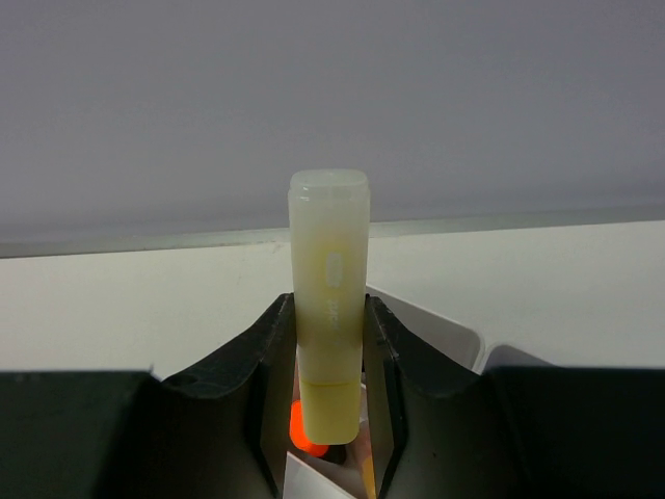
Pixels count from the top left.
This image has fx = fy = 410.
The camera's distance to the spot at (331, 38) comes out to 28 cm.
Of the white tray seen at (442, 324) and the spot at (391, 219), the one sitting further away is the spot at (391, 219).
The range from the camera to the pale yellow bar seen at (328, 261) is 12 cm.
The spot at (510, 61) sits 28 cm from the camera.
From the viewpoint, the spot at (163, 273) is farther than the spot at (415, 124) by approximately 11 cm.
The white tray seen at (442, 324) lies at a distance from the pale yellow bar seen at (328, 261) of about 12 cm.
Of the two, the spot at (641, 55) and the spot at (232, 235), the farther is the spot at (232, 235).
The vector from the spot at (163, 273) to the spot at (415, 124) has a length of 30 cm.
